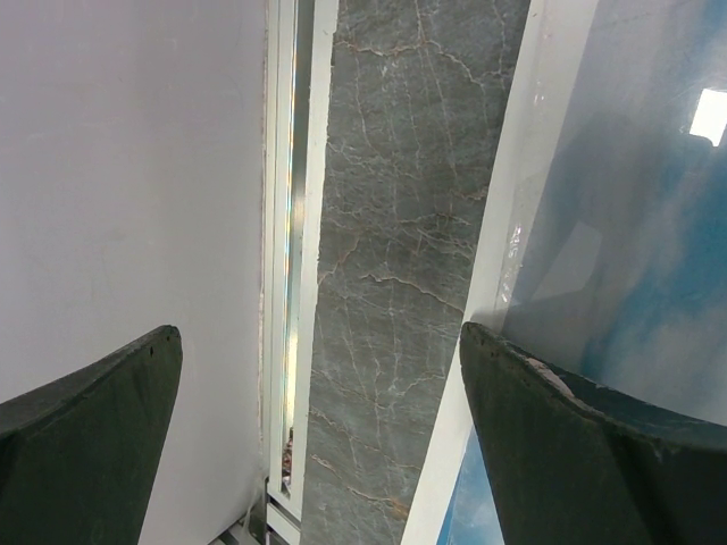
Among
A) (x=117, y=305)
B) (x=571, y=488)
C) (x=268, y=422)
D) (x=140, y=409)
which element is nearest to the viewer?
(x=571, y=488)

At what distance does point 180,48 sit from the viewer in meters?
0.20

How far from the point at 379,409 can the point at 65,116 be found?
0.16 meters

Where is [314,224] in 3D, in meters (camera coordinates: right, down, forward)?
(-0.019, -0.019, 0.189)

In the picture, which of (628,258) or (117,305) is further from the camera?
(117,305)

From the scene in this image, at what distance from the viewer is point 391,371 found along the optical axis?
180 millimetres

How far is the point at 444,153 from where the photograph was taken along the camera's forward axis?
0.463ft

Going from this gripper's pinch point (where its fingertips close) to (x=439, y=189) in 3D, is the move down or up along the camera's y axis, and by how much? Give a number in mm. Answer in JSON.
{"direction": "up", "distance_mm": 43}

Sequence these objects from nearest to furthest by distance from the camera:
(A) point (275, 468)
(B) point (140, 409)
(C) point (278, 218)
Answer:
(B) point (140, 409), (C) point (278, 218), (A) point (275, 468)

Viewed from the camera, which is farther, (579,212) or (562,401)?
(579,212)

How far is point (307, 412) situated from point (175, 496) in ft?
0.45

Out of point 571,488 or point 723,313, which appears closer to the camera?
point 571,488

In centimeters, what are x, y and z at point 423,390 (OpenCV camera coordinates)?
(2.0, 4.1, 17.3)

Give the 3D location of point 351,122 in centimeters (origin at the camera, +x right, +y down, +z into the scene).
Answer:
(-0.4, -4.8, 15.7)

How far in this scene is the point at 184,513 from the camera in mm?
321

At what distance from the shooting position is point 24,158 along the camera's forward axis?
16.8 centimetres

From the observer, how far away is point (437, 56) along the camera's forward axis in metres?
0.13

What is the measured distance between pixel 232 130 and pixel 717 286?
0.664 feet

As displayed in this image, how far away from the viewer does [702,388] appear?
0.389 feet

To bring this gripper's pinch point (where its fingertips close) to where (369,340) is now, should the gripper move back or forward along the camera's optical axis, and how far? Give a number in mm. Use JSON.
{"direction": "forward", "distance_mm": 33}

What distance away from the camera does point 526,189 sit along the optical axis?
0.426ft

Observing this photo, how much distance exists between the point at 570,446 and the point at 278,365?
216 millimetres

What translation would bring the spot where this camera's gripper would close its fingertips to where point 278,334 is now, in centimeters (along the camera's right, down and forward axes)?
(-3.5, 1.6, 12.8)

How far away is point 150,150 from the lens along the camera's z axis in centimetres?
20.6

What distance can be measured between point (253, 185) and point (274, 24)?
0.08 metres

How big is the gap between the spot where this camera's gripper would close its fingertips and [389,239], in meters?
0.04

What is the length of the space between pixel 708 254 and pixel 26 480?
13.5 cm
